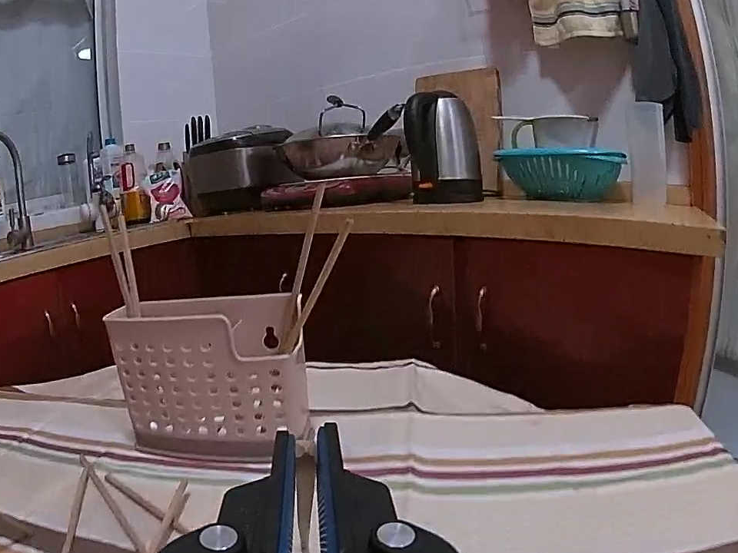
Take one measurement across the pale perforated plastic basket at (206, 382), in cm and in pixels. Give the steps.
True size ~ 15.3 cm
Edges: (202, 298), (212, 455)
Size in pixels = sqrt((212 - 202)**2 + (455 - 298)**2) = 157 px
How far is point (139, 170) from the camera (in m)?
1.423
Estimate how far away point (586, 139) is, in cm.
82.9
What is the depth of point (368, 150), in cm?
104.8
